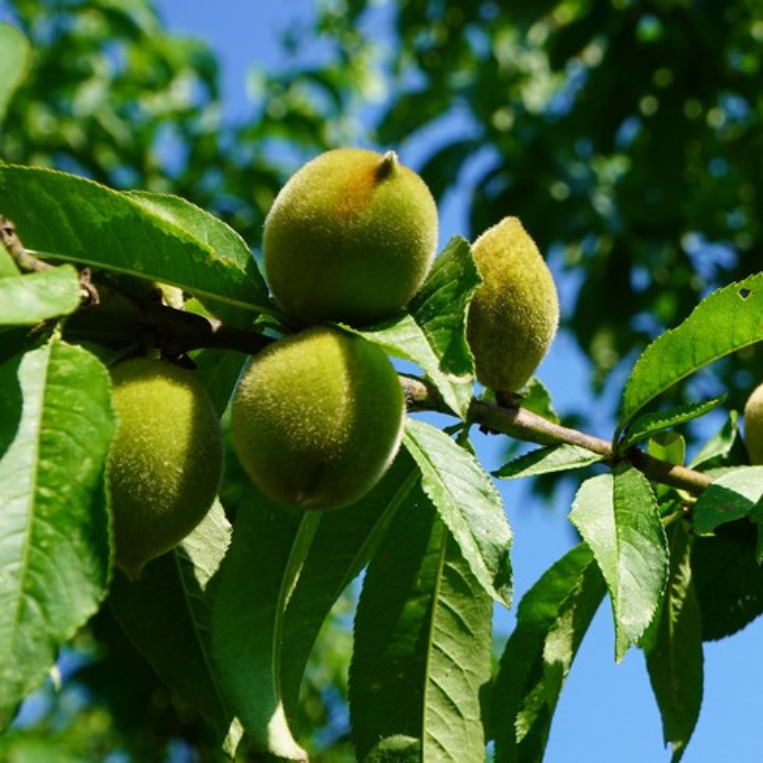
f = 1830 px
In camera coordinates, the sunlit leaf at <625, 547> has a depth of 37.2 cm.
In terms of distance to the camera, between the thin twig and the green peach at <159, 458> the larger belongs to the thin twig.
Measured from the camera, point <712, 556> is 45.9 cm away.
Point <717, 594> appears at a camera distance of 46.2 cm.
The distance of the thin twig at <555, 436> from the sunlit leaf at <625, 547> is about 4.1 cm.
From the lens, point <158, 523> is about 33.9 cm away.
